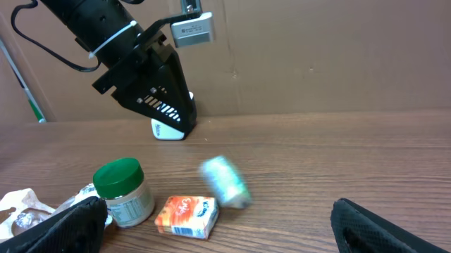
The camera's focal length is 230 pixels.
**Measure the sideways offset of the green-lidded jar from the jaws. (Unit: cm)**
13.8 centimeters left

**how far ahead along the gripper direction is the green-lidded jar
(Unit: cm)**
~17.2 centimeters

